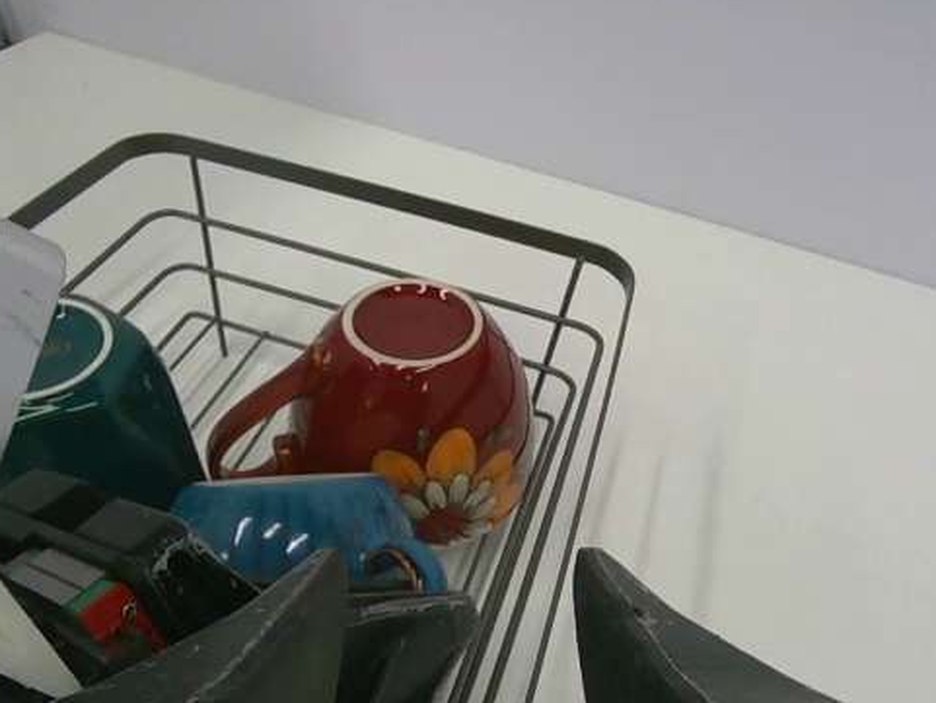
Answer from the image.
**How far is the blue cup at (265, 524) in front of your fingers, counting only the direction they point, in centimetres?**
5.1

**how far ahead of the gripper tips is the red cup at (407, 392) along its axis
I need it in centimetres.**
12.5

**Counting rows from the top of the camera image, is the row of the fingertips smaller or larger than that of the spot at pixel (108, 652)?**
smaller

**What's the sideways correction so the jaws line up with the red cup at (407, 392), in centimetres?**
2.3 left

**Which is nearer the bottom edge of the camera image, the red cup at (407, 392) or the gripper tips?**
the gripper tips

